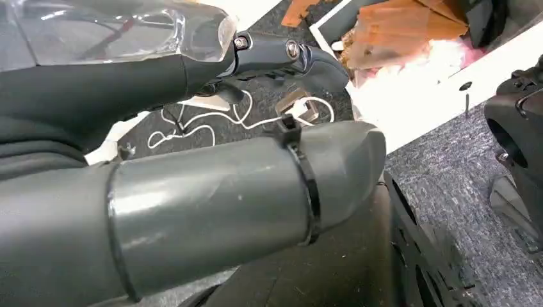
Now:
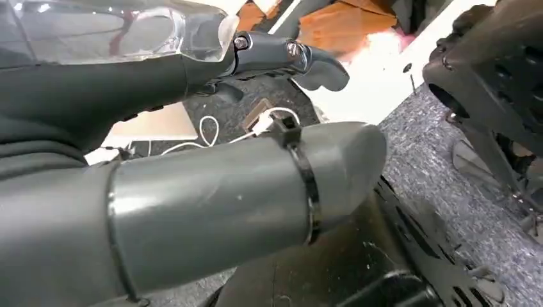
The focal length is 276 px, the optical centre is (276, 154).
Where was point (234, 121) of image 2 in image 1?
[268, 102]
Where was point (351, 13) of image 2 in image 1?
[418, 12]
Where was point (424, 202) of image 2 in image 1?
[445, 231]
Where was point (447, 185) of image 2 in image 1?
[475, 220]
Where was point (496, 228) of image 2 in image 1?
[519, 279]
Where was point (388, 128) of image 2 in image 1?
[426, 145]
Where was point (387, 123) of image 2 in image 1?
[427, 139]
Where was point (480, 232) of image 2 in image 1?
[499, 278]
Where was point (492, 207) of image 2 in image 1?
[521, 256]
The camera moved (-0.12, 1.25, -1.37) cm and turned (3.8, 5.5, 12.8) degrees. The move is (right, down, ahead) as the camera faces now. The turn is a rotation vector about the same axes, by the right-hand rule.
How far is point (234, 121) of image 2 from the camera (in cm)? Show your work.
Match in image 1: (268, 102)
Lens distortion: small
Corrected for the turn = (268, 102) rotated by (-3.8, -5.5, -12.8) degrees = (232, 126)
Shift in y = 126 - 121 = 5 px, too small to triangulate
Depth ≈ 72.0 cm
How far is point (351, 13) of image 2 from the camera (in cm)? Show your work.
Match in image 1: (418, 12)
Lens distortion: small
Corrected for the turn = (418, 12) rotated by (-3.8, -5.5, -12.8) degrees = (352, 16)
Shift in y = 16 - 13 = 3 px, too small to triangulate
Depth ≈ 58.8 cm
